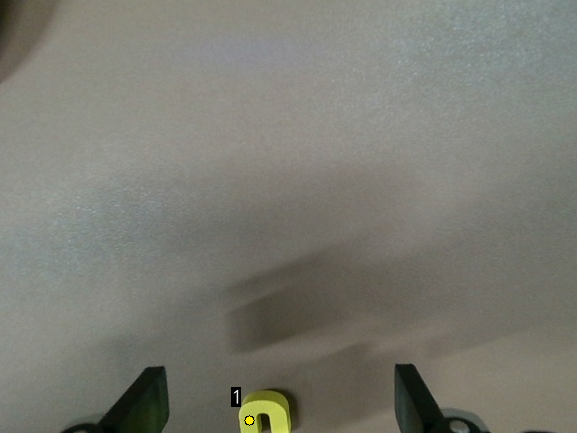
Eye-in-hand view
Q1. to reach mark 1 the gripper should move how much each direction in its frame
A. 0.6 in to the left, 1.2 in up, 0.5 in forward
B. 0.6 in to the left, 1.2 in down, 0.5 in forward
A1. B

